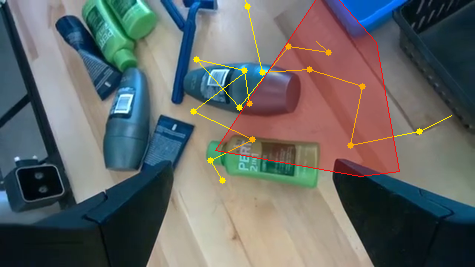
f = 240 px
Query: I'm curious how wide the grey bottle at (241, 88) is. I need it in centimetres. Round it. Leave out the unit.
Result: 4
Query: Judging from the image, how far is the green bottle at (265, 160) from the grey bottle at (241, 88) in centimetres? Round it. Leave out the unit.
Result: 6
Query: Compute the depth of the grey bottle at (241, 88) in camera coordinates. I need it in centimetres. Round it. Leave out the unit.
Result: 20
